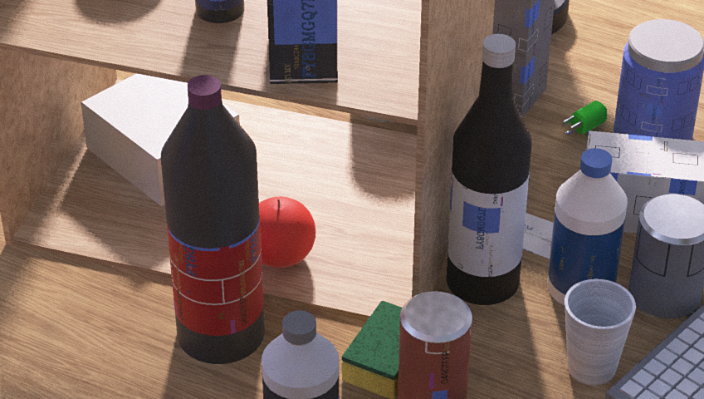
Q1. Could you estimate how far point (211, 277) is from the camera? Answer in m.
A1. 1.64

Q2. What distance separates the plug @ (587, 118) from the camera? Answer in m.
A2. 1.97

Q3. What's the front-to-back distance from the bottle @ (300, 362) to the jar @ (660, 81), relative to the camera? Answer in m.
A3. 0.33

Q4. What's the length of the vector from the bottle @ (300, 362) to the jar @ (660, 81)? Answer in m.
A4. 0.57

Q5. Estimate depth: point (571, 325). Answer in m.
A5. 1.65

